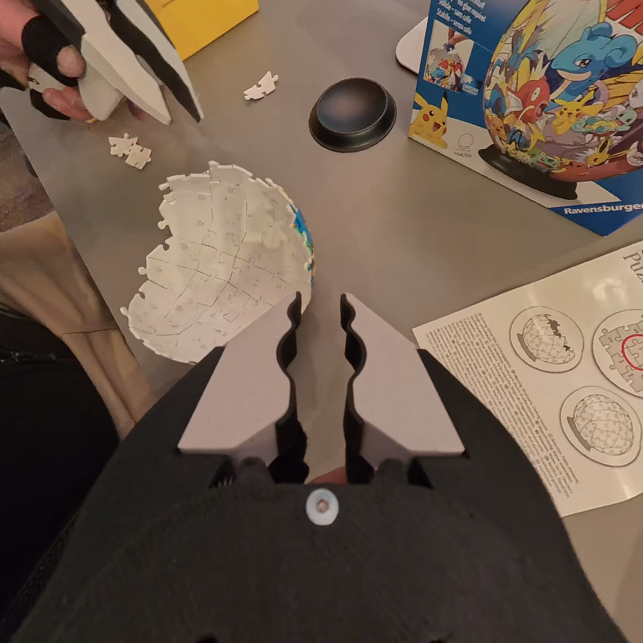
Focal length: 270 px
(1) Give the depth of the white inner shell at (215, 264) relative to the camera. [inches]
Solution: Somewhere near 8.5 inches.
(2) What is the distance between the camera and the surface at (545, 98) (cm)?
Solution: It's 17.4 centimetres away.
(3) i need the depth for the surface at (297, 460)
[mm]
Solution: It's 211 millimetres away.
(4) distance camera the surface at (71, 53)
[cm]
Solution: I'd estimate 18.2 centimetres.
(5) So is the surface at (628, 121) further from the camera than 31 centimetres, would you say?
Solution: Nope
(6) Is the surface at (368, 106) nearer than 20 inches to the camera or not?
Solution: Yep
